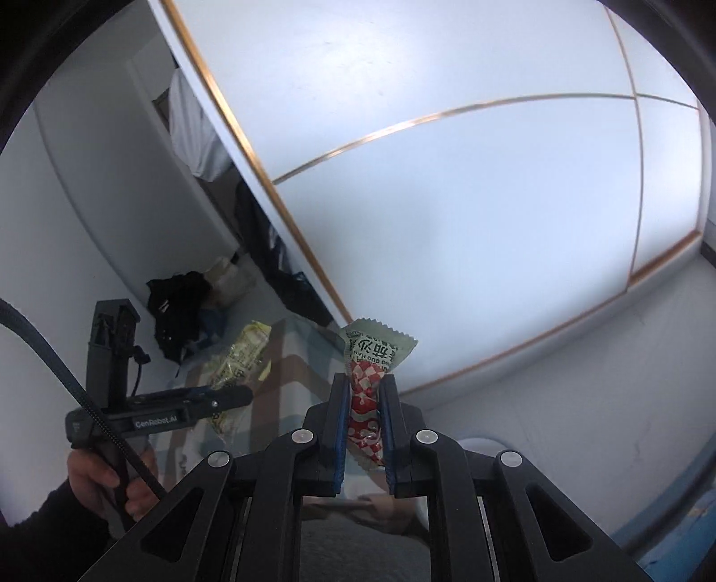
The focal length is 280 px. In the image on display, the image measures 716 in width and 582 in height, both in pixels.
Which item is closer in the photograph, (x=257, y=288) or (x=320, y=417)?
(x=320, y=417)

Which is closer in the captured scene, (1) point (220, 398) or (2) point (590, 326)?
(1) point (220, 398)

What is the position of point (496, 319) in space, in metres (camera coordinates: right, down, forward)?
(0.288, 0.018, 0.554)

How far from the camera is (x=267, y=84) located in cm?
25.2

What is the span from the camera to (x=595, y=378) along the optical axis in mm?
551

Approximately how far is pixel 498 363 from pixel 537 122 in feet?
1.851

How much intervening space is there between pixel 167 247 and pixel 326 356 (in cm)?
184.1

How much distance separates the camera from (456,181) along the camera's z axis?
0.366 metres

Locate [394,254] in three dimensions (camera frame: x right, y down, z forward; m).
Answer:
(0.047, -0.091, 0.434)

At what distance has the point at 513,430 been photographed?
585 mm

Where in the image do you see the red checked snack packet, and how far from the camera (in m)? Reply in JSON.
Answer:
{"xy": [368, 398], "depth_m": 0.119}

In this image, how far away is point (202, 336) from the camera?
4.978 feet

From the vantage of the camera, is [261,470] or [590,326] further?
[590,326]

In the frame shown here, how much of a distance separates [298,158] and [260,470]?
1.208 ft

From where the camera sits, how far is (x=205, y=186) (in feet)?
7.203

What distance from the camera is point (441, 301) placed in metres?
0.507

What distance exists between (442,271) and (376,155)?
22.7 cm

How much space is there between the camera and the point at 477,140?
32.5 centimetres
